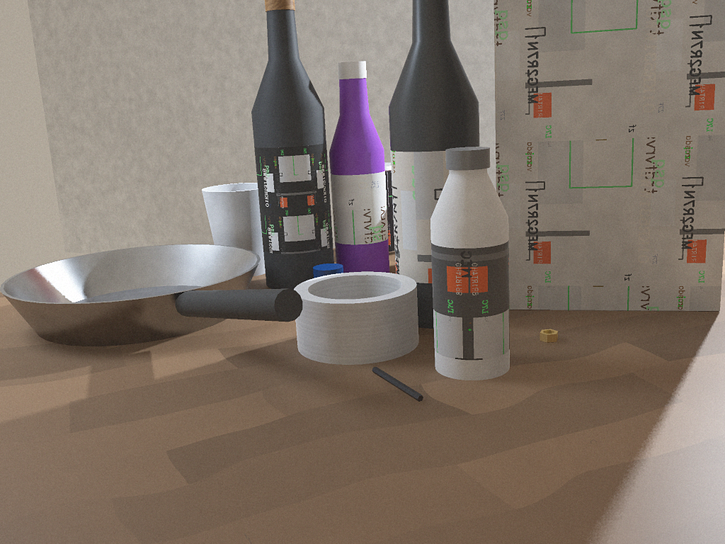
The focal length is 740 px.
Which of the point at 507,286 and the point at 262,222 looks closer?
the point at 507,286

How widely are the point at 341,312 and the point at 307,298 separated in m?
0.03

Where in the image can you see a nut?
(549,336)

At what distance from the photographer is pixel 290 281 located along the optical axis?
0.78m

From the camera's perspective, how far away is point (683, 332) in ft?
1.94

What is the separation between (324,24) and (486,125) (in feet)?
3.76

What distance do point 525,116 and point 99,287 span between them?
477 millimetres

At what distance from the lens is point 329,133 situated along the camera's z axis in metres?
4.49

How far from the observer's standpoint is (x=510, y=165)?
645mm

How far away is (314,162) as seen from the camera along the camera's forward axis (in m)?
0.76

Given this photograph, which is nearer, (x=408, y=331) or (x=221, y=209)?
(x=408, y=331)

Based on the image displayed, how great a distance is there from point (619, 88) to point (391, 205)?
14.09 inches

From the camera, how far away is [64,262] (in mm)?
785

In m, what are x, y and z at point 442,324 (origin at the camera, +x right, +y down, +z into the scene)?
(0.056, 0.036, 0.521)

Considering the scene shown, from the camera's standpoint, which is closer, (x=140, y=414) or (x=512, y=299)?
(x=140, y=414)

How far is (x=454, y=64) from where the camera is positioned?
0.60 meters

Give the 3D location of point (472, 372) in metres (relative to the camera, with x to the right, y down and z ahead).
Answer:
(0.077, 0.070, 0.517)

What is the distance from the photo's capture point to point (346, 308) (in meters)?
0.55
